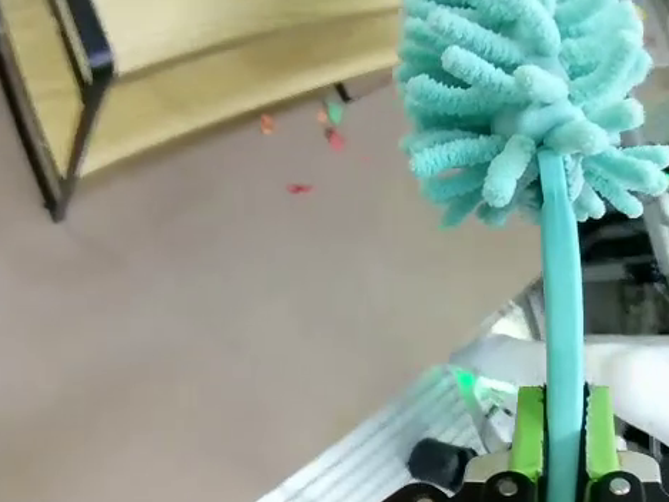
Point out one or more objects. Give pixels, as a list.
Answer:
- shelf [208, 29]

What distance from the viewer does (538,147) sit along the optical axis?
0.455ft

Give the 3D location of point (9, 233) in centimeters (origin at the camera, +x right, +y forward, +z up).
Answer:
(-32.0, 43.9, 2.4)

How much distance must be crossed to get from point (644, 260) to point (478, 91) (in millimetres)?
1795

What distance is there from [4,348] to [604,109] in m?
0.506

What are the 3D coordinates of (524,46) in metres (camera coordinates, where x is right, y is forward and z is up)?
(0.055, 0.138, 0.062)

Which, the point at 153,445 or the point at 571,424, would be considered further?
the point at 153,445

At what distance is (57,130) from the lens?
13.39 inches

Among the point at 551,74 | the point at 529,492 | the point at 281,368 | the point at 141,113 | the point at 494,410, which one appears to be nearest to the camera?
the point at 529,492

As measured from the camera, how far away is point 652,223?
4.747 feet

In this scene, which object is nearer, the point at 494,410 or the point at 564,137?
the point at 564,137

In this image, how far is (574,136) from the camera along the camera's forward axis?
12.8 centimetres

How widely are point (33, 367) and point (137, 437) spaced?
0.128 m

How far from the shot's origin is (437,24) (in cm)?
13.9

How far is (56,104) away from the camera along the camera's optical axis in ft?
1.115

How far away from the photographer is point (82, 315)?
461 mm

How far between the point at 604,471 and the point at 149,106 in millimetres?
427

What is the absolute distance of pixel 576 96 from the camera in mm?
138
